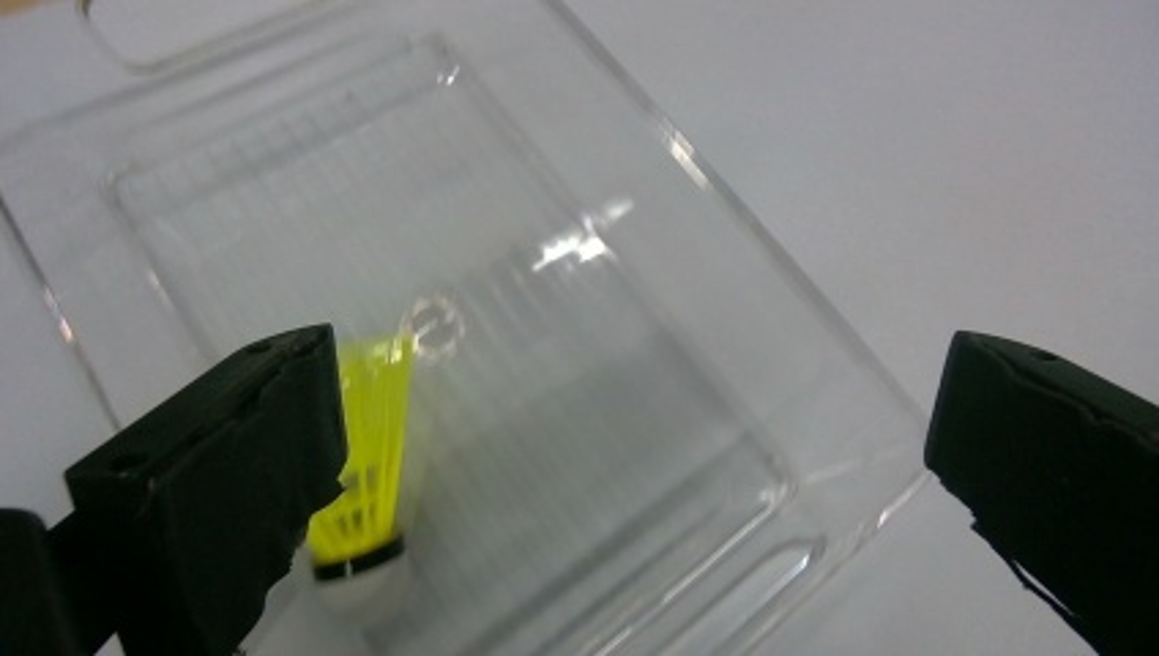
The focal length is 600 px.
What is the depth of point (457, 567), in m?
0.197
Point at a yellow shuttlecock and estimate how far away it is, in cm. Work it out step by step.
Pixel: (351, 539)
Edge pixels: (352, 571), (366, 342)
Size in pixels = sqrt((366 - 352)^2 + (571 - 342)^2) = 229 px
Physical size: about 7.8 cm
Distance = focal length * physical size / size in pixels = 600 * 7.8 / 229 = 20.4 cm
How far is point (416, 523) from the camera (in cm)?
20.0
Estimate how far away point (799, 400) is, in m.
0.229
